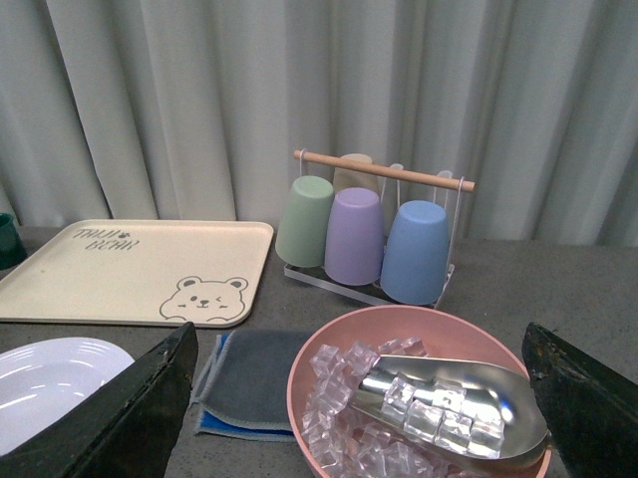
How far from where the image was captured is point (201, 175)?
2.227 ft

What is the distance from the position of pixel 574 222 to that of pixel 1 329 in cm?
89.5

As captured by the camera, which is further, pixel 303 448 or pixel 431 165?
pixel 431 165

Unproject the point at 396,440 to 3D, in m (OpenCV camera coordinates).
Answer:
(0.060, 0.153, 0.306)

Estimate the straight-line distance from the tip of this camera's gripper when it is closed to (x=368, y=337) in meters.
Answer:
0.303

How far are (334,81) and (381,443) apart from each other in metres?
0.514

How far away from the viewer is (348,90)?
62.0 centimetres

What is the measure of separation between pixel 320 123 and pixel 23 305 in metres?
0.508

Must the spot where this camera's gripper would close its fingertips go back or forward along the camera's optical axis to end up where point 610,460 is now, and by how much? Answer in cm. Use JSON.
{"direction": "back", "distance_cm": 2.6}

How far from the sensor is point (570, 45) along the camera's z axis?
0.543m

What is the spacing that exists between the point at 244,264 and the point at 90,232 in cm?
32.4

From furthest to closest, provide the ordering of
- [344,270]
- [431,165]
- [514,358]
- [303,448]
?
[431,165] > [344,270] > [514,358] > [303,448]

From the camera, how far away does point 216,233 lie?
0.718 meters

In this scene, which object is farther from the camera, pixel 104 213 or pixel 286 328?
pixel 104 213

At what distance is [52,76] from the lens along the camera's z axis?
0.600 metres

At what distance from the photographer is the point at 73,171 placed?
0.686m

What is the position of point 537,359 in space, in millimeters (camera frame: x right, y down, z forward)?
(52, 28, 94)

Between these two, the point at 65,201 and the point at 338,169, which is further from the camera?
the point at 65,201

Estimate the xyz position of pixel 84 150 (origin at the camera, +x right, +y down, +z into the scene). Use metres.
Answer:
(-0.400, -0.159, 0.670)

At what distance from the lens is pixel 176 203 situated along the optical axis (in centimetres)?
72.7

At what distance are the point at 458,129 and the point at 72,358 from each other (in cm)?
60.4

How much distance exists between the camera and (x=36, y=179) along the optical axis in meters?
0.710

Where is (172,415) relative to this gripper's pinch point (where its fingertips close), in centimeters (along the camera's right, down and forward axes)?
(-4.0, 1.5, -1.5)

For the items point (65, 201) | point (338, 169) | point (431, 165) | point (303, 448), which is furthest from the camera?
point (65, 201)

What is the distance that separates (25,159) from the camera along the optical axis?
0.688 m

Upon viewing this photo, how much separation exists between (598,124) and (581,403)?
69.2 cm

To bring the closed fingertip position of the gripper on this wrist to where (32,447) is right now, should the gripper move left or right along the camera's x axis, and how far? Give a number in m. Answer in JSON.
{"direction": "left", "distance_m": 0.052}
